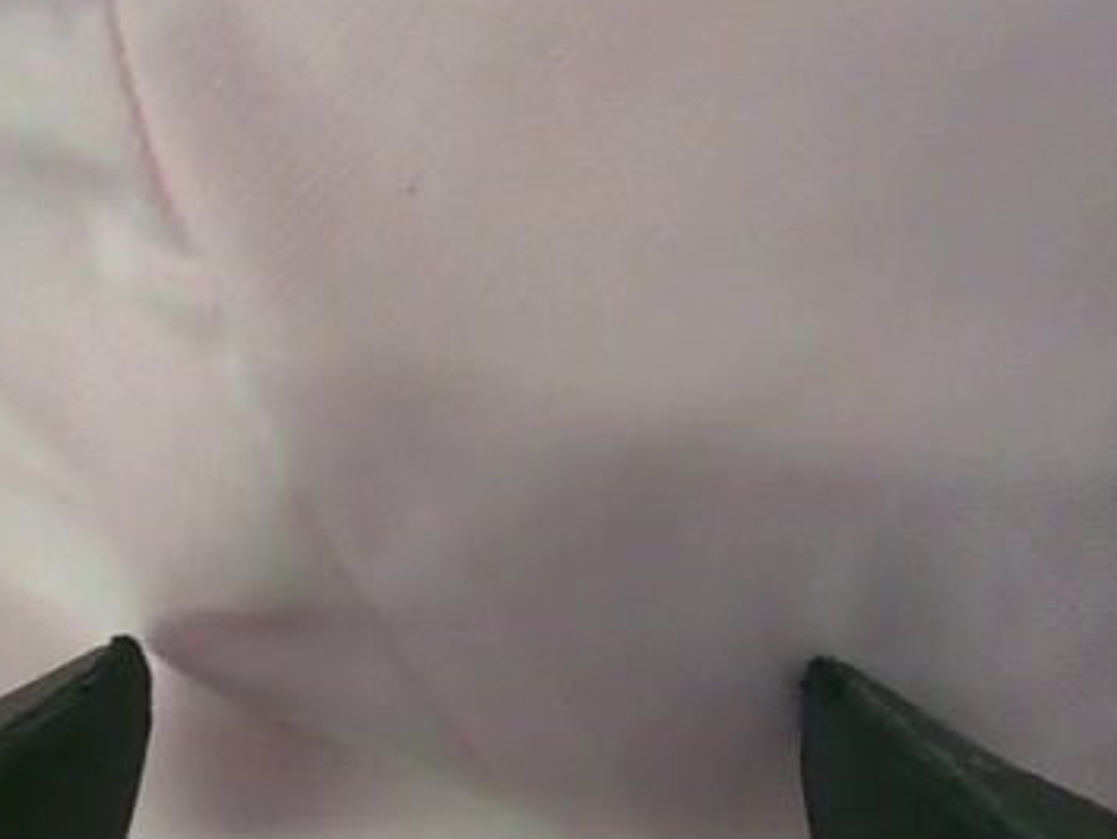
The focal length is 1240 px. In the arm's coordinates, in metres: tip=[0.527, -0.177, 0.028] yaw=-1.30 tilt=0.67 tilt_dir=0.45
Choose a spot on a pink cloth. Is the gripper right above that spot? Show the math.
Pink cloth: pixel (922, 226)
Spot straight below the gripper: (475, 677)
Offset right in the image ~ 0.048 m
Offset up in the image ~ 0.053 m
Image right, in the arm's axes = (cos(yaw), sin(yaw)) = (cos(-1.30), sin(-1.30)) = (0.267, -0.964)
Image up, in the arm's axes = (-sin(yaw), cos(yaw)) = (0.964, 0.267)
Move = offset right * image right + offset up * image up = 0.048 * (0.267, -0.964) + 0.053 * (0.964, 0.267) = (0.064, -0.032) m
Target = tip + move = (0.527, -0.177) + (0.064, -0.032) = (0.591, -0.209) m
Distance to move = sqrt(0.064**2 + (-0.032)**2) = 0.072 m
Lined up (within 0.02 m)? 0.072 >= 0.02, so no
